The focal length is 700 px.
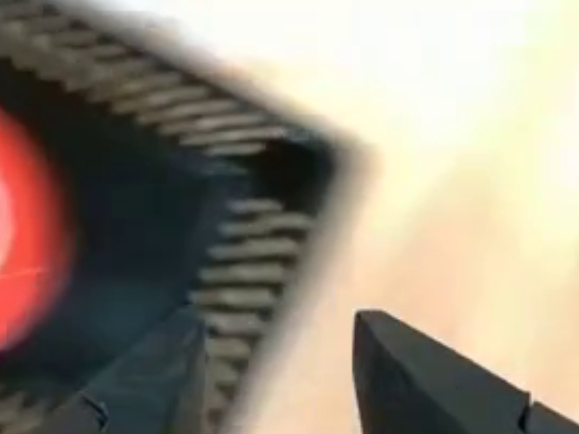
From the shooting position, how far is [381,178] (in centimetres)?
21.8

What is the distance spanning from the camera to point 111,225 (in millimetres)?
199

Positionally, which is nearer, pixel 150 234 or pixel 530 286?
pixel 150 234

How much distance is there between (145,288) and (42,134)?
53mm

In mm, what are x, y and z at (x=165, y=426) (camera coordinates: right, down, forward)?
(-12, 21, 69)

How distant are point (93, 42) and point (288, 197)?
0.072 meters

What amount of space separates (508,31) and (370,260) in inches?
3.23

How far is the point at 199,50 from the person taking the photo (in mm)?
202

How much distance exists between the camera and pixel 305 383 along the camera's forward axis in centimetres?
21.8

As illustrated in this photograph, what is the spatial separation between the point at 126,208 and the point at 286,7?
75 mm

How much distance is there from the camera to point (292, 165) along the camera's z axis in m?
0.211

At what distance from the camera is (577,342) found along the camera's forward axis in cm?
23.6

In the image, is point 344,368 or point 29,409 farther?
point 344,368

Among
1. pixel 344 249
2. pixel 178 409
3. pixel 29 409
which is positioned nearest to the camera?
pixel 178 409

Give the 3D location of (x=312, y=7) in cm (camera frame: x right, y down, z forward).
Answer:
(0.6, -6.2, 20.9)

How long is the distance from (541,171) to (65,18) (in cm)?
15.2

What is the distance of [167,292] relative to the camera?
0.204 meters

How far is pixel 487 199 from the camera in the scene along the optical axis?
0.740 feet

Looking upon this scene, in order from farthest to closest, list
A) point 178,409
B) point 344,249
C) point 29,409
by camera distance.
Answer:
point 344,249 → point 29,409 → point 178,409

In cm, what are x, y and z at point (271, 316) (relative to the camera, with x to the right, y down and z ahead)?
(-0.6, 3.0, 21.3)

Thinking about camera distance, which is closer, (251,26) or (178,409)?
(178,409)

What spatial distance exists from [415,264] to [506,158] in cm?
4.4

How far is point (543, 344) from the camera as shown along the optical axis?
234 millimetres
